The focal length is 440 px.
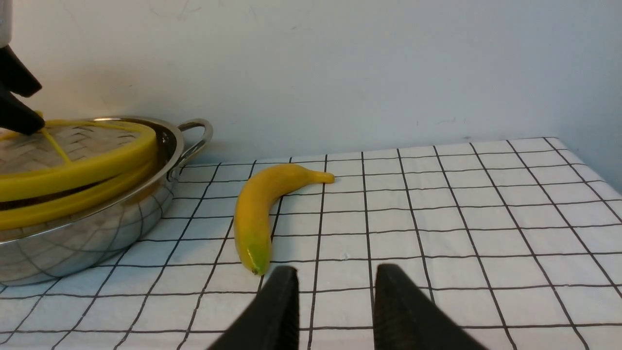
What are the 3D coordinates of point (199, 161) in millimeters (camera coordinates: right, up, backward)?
(-160, 29, -586)

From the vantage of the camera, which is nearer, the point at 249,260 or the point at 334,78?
the point at 249,260

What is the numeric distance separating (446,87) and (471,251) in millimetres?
224

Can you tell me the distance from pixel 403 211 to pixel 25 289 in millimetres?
342

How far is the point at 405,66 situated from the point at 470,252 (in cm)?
23.6

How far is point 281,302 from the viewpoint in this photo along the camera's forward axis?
0.305 ft

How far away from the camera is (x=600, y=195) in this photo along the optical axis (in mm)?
413

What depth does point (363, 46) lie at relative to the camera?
493mm

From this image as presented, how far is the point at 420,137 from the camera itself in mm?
549

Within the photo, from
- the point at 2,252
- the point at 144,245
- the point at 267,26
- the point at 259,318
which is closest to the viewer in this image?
the point at 259,318

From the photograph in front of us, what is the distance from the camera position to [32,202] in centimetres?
33.3

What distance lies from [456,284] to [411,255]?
0.150 feet

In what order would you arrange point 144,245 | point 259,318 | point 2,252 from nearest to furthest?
point 259,318, point 2,252, point 144,245

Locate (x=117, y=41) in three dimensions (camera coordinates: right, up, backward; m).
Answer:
(-0.233, 0.163, -0.510)

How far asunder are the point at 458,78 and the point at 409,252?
9.39 inches

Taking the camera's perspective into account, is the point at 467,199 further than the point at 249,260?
Yes

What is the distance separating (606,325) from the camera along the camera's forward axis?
11.28 inches

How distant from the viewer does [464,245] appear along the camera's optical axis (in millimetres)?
371

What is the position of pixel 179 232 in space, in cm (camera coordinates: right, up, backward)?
(-13.9, -4.8, -43.6)

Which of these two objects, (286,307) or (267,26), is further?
(267,26)

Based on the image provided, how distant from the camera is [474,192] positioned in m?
0.440

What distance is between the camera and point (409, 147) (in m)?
0.555

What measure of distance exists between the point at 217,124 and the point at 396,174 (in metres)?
0.234
